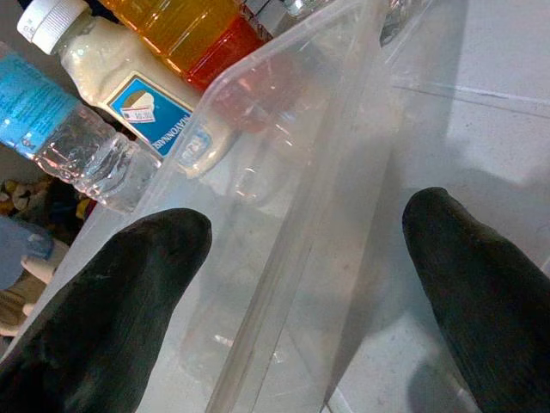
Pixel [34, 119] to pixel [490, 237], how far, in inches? 12 in.
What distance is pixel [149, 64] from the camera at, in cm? 21 cm.
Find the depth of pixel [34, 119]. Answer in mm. 257 mm.
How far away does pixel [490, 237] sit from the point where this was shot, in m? 0.07 m.
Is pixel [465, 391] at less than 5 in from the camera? Yep.
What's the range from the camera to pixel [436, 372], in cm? 9 cm.
